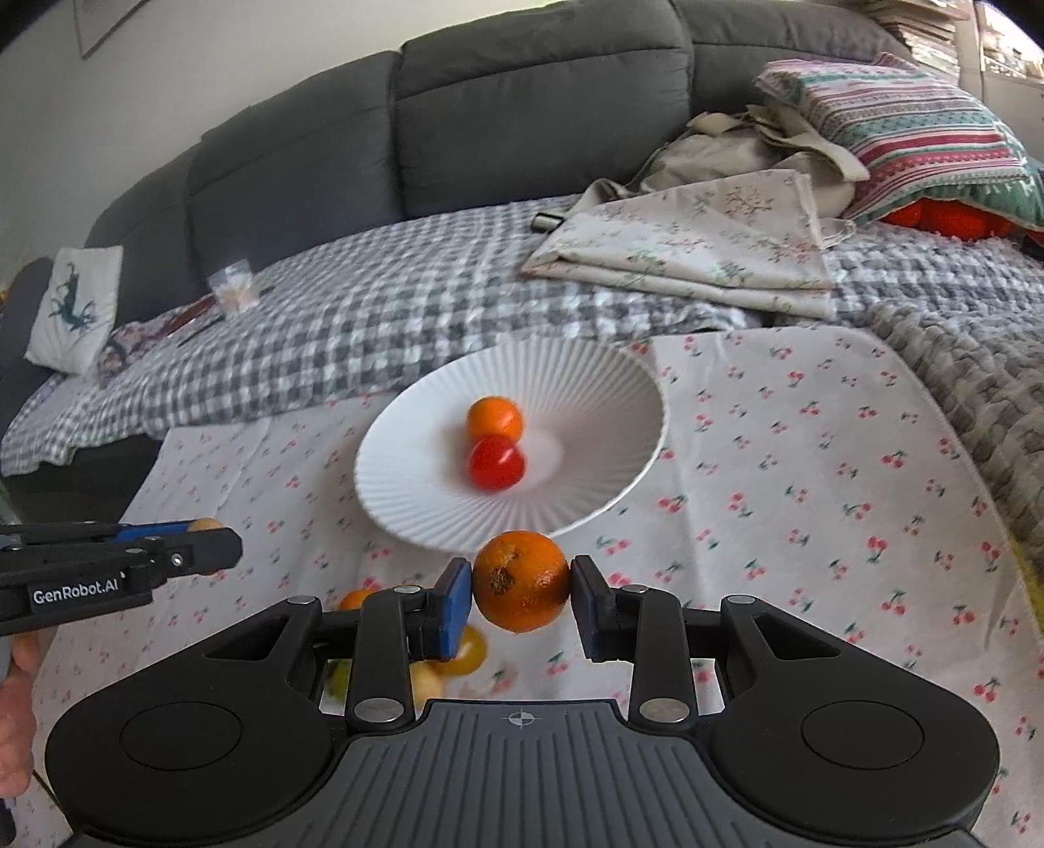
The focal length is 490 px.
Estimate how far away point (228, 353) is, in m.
0.514
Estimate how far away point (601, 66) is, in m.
0.662
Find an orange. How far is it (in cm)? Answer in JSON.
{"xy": [520, 575], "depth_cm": 12.8}
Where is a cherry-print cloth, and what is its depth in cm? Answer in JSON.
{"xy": [810, 481], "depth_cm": 26.8}
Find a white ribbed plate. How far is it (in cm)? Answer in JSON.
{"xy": [592, 408], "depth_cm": 35.0}
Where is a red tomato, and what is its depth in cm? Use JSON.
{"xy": [494, 463], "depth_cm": 31.2}
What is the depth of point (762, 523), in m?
0.261
